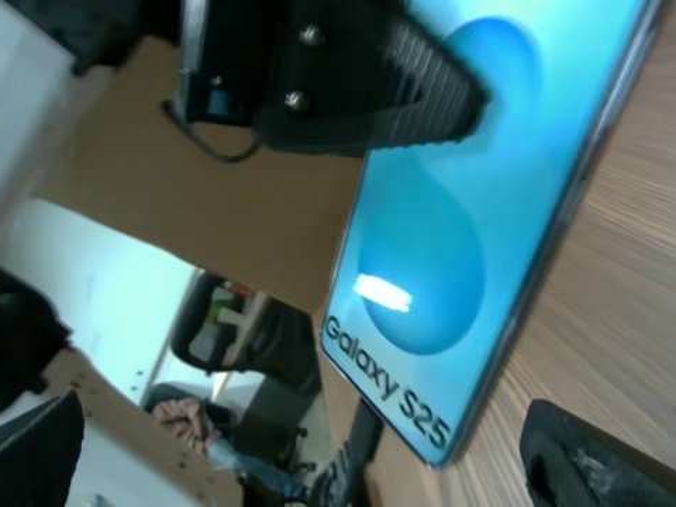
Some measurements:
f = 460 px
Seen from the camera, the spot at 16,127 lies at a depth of 226 millimeters.
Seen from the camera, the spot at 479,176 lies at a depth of 115 millimeters.
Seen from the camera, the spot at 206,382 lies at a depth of 2545 millimeters.
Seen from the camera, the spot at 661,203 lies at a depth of 313 millimeters.
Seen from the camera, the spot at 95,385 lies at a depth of 321 millimeters.
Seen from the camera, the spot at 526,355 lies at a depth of 365 millimeters.
